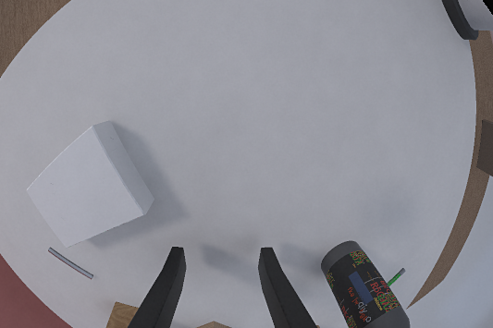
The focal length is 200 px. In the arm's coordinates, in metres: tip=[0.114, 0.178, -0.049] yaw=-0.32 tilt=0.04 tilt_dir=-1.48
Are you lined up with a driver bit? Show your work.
Driver bit: at (70, 263)
Spot straight below the gripper: (221, 243)
Offset right in the image ≈ -0.170 m
Offset up in the image ≈ -0.045 m
Image right, in the arm's axes = (cos(yaw), sin(yaw)) = (cos(-0.32), sin(-0.32)) = (0.949, -0.315)
Image up, in the arm's axes = (-sin(yaw), cos(yaw)) = (0.315, 0.949)
Move = offset right * image right + offset up * image up = -0.170 * (0.949, -0.315) + (-0.045) * (0.315, 0.949) = (-0.176, 0.011) m
Goal = tip + move = (0.114, 0.178) + (-0.176, 0.011) = (-0.062, 0.189) m
Distance to move = sqrt((-0.176)^2 + 0.011^2) = 0.176 m
Lined up (within 0.02 m)? 0.176 >= 0.02, so no
